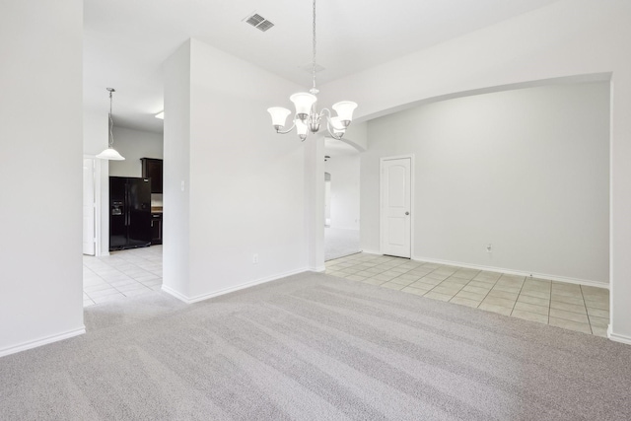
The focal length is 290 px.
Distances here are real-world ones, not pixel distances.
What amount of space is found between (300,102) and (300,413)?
84.7 inches

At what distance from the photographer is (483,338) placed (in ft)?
8.38

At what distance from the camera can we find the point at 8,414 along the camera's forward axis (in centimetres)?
162

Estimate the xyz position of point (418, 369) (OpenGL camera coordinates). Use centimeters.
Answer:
(74, -114, -208)

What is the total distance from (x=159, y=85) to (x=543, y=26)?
508 centimetres

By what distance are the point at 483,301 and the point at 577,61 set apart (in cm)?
264

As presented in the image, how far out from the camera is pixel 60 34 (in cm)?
245

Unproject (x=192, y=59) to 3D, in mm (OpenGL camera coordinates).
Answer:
(-1412, 1736, -3326)

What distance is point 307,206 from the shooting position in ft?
16.1

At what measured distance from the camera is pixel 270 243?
4312 mm

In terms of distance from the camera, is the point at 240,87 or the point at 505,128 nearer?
the point at 240,87

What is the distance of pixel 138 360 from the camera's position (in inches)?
85.5

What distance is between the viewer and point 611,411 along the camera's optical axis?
1.67 meters

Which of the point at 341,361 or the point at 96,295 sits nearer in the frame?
the point at 341,361

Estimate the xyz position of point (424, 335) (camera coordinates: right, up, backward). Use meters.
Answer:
(0.98, -1.12, -2.60)

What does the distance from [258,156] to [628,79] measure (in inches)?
151

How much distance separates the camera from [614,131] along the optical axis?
2.52 metres

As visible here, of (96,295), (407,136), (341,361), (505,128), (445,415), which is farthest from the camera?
(407,136)

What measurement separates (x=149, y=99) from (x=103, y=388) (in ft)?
16.3

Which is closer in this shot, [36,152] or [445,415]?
[445,415]

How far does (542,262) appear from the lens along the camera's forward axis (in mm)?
4559

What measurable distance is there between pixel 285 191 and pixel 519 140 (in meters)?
3.89

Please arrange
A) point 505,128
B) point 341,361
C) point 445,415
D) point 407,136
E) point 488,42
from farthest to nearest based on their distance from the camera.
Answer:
1. point 407,136
2. point 505,128
3. point 488,42
4. point 341,361
5. point 445,415
